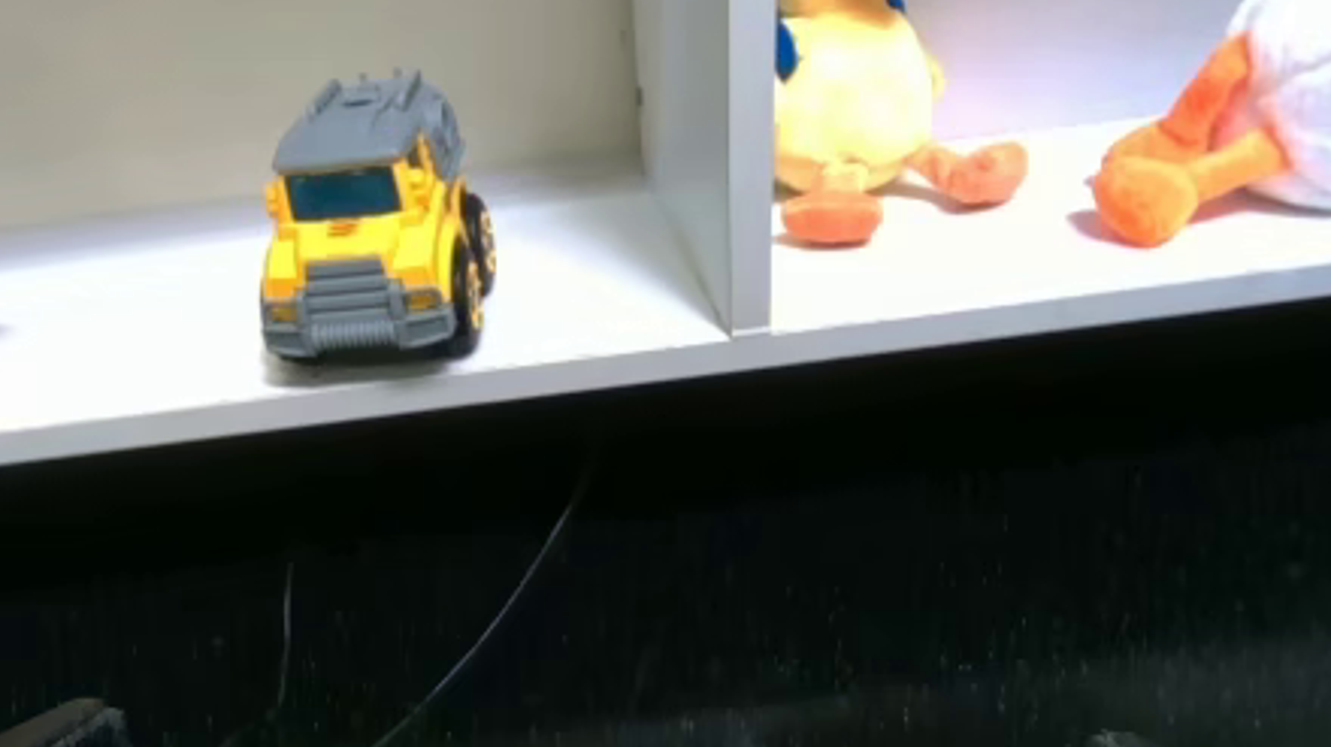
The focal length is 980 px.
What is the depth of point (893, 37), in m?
0.344
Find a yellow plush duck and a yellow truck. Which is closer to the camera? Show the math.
Yellow plush duck: at (860, 83), depth ≈ 34.0 cm
Yellow truck: at (376, 279), depth ≈ 27.7 cm
Compare the depths: 27.7 < 34.0
Closer to the camera: yellow truck
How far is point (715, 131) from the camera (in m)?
0.274
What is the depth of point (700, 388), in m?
0.447
